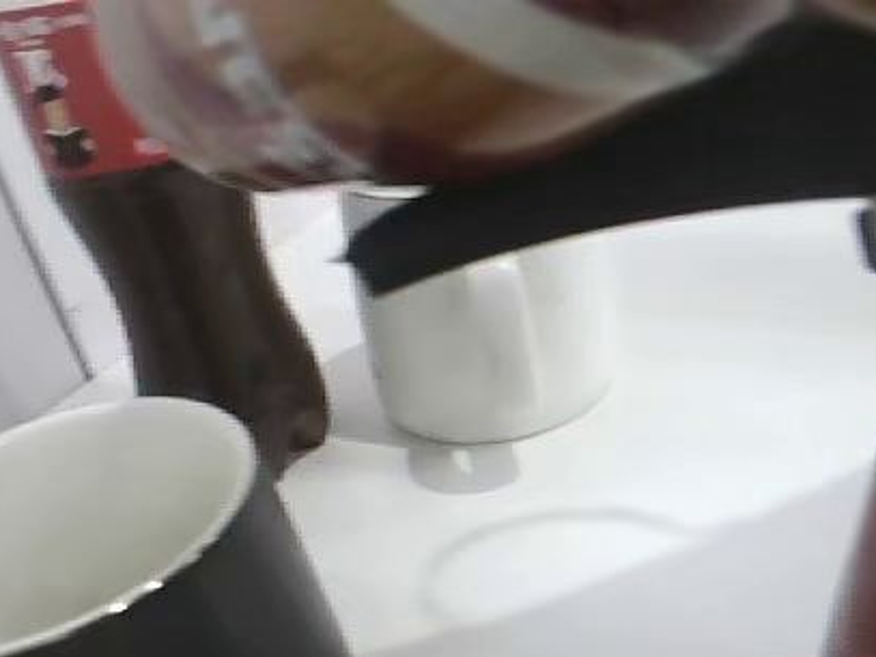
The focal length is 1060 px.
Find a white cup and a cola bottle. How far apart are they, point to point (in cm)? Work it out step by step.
White cup: at (481, 324), depth ≈ 31.7 cm
Cola bottle: at (177, 235), depth ≈ 31.3 cm
Gap across the image ≈ 9.3 cm
Depth gap = 31.7 - 31.3 = 0.4 cm
Distance = √(gap across the image² + depth gap²) = √(9.3² + 0.4²) = 9.3 cm
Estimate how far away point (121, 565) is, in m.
0.239
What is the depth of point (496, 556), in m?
0.302
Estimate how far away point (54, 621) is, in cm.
23.6
